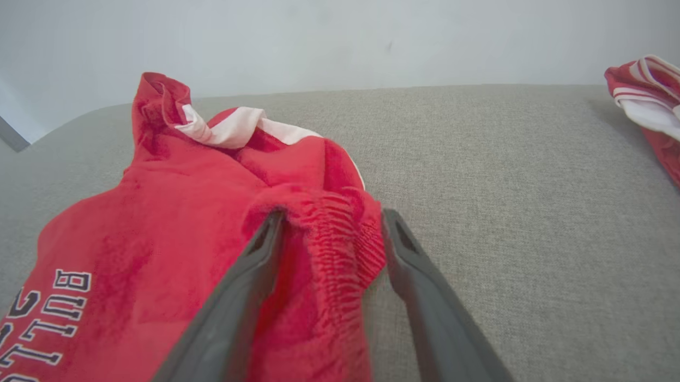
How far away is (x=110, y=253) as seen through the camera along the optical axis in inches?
6.22

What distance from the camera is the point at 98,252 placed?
156mm

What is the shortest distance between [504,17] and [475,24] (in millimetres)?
39

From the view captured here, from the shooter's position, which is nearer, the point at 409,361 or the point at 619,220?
the point at 409,361

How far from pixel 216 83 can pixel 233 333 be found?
0.616m

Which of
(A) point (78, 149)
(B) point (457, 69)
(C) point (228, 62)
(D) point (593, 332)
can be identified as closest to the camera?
(D) point (593, 332)

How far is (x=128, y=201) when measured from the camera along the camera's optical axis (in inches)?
7.27

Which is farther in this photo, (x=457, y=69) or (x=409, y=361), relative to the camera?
(x=457, y=69)

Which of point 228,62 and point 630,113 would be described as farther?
point 228,62

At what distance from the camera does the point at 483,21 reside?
399mm

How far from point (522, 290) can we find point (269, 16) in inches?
20.73

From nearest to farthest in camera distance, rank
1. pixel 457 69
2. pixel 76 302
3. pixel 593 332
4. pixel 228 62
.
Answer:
pixel 593 332, pixel 76 302, pixel 457 69, pixel 228 62

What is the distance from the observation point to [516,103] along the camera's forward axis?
26.2cm

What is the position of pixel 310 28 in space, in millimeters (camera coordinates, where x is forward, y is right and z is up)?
(464, -50, 271)

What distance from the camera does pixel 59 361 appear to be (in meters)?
0.117

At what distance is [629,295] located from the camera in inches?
4.58

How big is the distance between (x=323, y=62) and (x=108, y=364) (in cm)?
49.6

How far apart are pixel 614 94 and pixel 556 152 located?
0.076 metres

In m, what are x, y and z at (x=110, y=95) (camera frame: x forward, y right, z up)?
(0.660, -0.566, 0.236)

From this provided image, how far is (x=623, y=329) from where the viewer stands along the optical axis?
10.7cm

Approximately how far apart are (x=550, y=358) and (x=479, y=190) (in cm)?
10.3

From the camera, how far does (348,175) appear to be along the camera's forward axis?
0.182 m

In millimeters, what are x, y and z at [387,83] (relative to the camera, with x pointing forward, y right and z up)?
(489, 85, 191)
